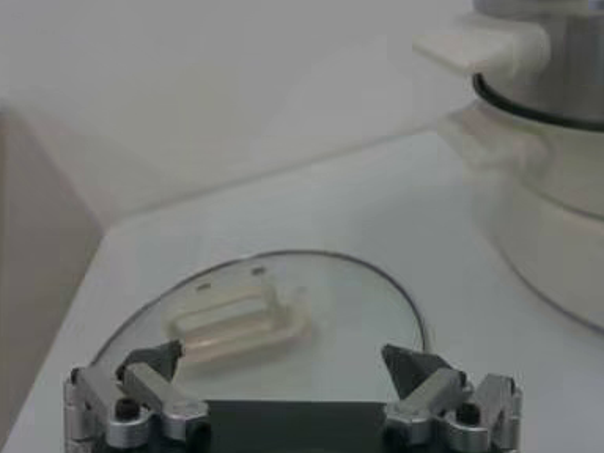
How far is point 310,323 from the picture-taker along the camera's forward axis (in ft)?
1.361

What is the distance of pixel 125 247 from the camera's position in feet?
2.021

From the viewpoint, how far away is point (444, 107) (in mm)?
660

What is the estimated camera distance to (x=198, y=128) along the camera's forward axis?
645 millimetres

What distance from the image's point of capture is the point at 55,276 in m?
0.731

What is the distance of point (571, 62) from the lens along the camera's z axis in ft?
0.860

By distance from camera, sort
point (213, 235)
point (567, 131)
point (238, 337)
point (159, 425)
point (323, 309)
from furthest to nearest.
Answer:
point (213, 235) → point (323, 309) → point (238, 337) → point (567, 131) → point (159, 425)

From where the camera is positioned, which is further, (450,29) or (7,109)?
(7,109)

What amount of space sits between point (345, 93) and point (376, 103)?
0.042m

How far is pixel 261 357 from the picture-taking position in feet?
1.296

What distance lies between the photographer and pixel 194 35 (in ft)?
1.939

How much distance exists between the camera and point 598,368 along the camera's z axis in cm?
32.4

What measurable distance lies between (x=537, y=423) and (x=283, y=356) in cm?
17.3

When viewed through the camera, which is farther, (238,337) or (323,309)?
(323,309)

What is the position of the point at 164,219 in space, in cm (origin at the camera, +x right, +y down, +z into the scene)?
(-17.8, -0.9, 65.5)

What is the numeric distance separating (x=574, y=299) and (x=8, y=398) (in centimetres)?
87.4

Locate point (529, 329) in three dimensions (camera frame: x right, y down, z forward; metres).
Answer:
(0.153, 0.070, 0.362)

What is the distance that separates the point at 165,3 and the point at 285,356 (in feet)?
1.371

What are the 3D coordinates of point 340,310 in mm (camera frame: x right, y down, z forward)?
(30, 67, 420)

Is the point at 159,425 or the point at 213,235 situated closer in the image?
the point at 159,425

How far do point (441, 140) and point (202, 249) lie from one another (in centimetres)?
31.2

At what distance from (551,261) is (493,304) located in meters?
0.059

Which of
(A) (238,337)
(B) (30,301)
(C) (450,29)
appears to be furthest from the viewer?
(B) (30,301)
